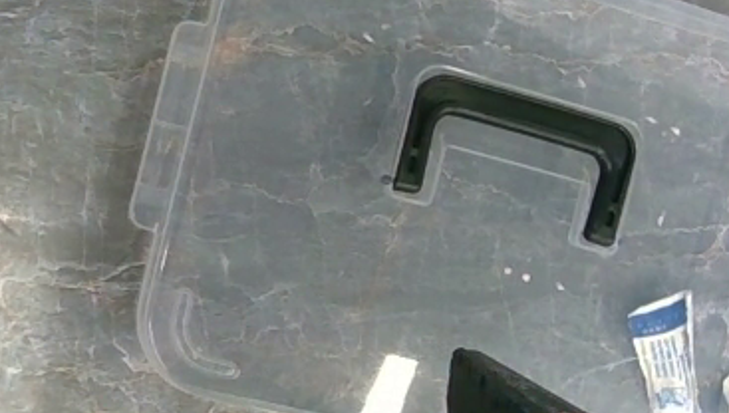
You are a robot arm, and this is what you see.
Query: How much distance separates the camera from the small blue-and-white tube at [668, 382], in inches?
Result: 13.0 in
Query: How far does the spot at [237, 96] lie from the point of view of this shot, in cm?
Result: 29.3 cm
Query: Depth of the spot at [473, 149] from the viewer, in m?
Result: 0.301 m
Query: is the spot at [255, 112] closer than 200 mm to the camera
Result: No
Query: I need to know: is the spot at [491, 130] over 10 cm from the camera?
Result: Yes
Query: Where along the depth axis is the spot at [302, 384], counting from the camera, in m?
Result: 0.299 m
